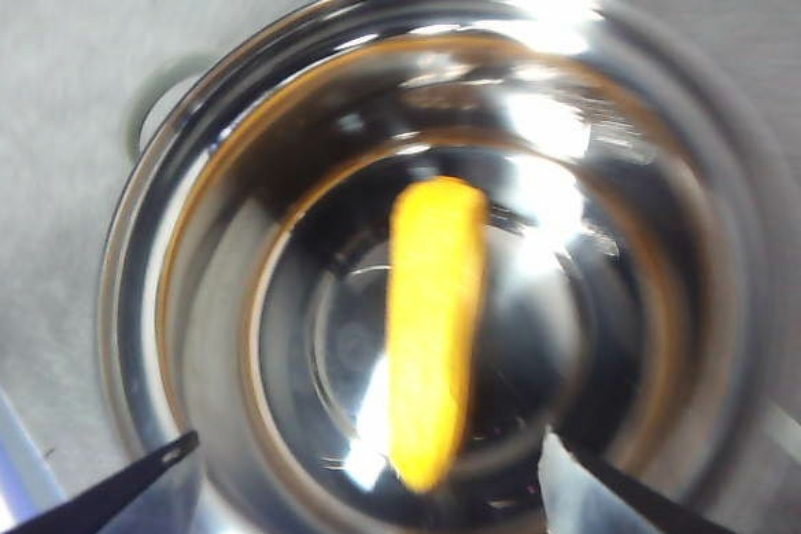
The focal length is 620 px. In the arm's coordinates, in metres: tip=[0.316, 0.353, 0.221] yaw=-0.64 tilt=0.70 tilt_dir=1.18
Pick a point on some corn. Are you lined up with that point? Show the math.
Corn: at (434, 330)
Where the gripper would land, going straight down: (447, 492)
Gap right in the image ≈ 0.005 m, after correcting for the viewing angle (in raw pixels, the point is left of the landing spot)
Gap up in the image ≈ 0.057 m
Image right, in the arm's axes = (cos(yaw), sin(yaw)) = (cos(-0.64), sin(-0.64)) = (0.802, -0.597)
Image up, in the arm's axes = (-sin(yaw), cos(yaw)) = (0.597, 0.802)
Move = gap right * image right + gap up * image up = 0.005 * (0.802, -0.597) + 0.057 * (0.597, 0.802) = (0.038, 0.043) m
New position = tip + move = (0.316, 0.353) + (0.038, 0.043) = (0.354, 0.396) m
Distance to move = sqrt(0.038^2 + 0.043^2) = 0.057 m
Lined up (within 0.02 m)? 0.057 >= 0.02, so no
